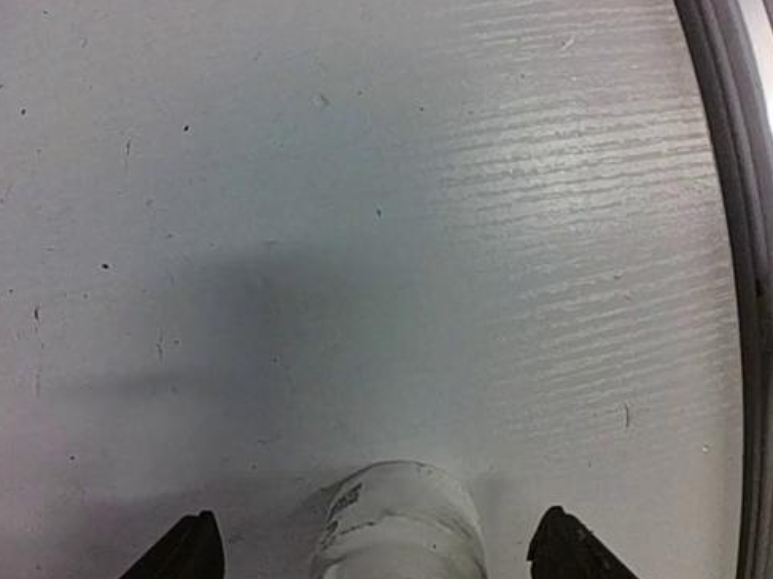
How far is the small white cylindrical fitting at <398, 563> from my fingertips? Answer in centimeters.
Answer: 0.8 centimetres
